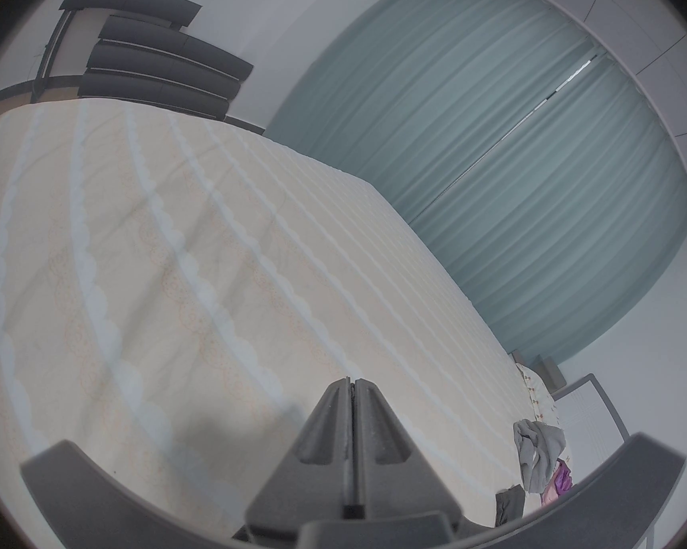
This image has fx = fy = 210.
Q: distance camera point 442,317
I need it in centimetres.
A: 49.8 cm
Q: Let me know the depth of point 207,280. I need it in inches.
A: 6.1 in
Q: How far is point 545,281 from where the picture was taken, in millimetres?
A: 1067 mm
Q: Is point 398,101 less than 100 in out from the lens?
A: yep
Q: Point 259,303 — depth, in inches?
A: 7.0 in
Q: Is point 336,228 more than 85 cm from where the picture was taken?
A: nope
